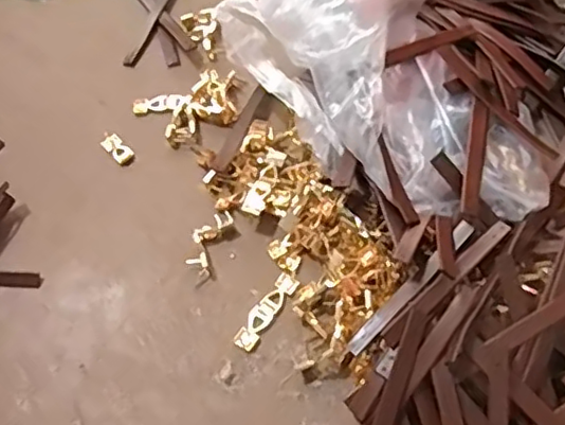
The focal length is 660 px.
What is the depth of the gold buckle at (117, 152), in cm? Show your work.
Endpoints: (104, 136), (131, 163)
Physical span ≈ 2.7 cm
Span in pixels = √((131 - 104)² + (163 - 136)²) = 38 px
Distance = focal length × physical span / span in pixels = 660 × 2.7 / 38 = 46.9 cm
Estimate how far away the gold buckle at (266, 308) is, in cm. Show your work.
Endpoints: (290, 274), (240, 348)
Physical span ≈ 5.2 cm
Span in pixels = √((290 - 240)² + (348 - 274)²) = 89 px
Distance = focal length × physical span / span in pixels = 660 × 5.2 / 89 = 38.6 cm
